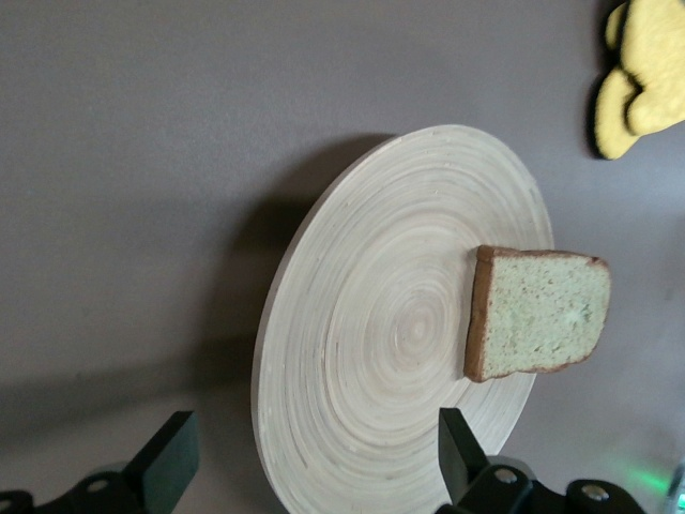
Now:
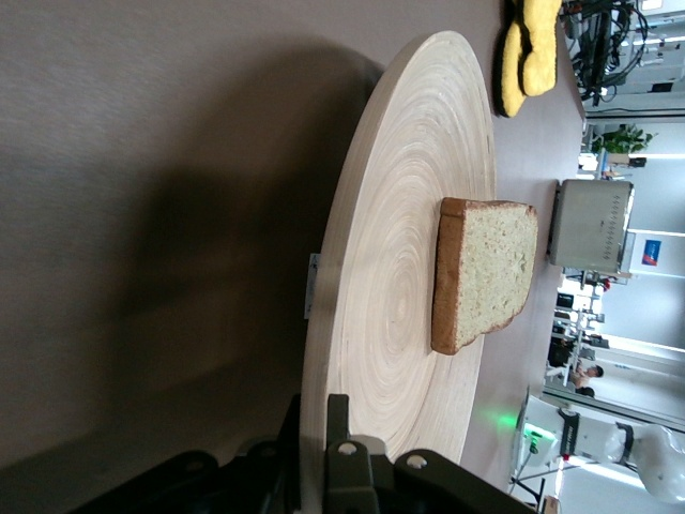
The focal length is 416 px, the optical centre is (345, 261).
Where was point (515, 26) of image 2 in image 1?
[615, 73]
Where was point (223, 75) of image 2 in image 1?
[281, 193]
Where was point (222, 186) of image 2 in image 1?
[279, 258]
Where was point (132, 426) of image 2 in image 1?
[218, 394]
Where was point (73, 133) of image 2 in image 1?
[194, 240]
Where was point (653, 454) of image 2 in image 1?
out of view
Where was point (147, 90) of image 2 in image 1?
[233, 212]
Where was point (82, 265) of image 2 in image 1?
[196, 305]
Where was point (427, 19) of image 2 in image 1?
[481, 102]
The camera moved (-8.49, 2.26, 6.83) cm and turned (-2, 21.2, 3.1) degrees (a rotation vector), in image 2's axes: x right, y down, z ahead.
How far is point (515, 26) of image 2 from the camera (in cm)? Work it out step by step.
Same point in image 1: (615, 73)
Lens distortion: small
Without the rotation = (615, 73) rotated by (2, -21.2, -3.1) degrees = (425, 75)
Disparity in x = 425 - 515 = -90 px
Pixels from centre = 425 - 345 = 80 px
Depth = (focal length * move right - pixels from centre * move ahead) / disparity = (416 * (-8.49) - 80 * 6.83) / (-90) = (-3531.84 - 546.4) / (-90) = -4078.24 / (-90) = 45.3 cm
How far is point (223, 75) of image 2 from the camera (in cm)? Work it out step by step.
Same point in image 1: (281, 193)
Lens distortion: small
Without the rotation = (281, 193) rotated by (2, -21.2, -3.1) degrees = (99, 176)
Disparity in x = 99 - 223 = -124 px
Pixels from centre = 99 - 345 = -246 px
Depth = (focal length * move right - pixels from centre * move ahead) / disparity = (416 * (-8.49) - (-246) * 6.83) / (-124) = (-3531.84 - (-1680.18)) / (-124) = -1851.66 / (-124) = 14.9 cm
